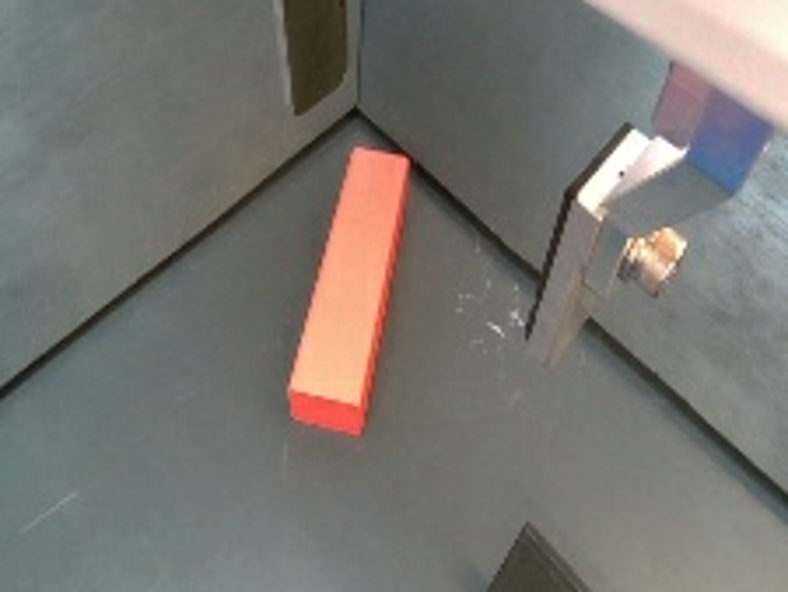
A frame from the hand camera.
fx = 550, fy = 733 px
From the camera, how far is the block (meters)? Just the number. 0.295
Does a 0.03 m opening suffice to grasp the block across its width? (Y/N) N
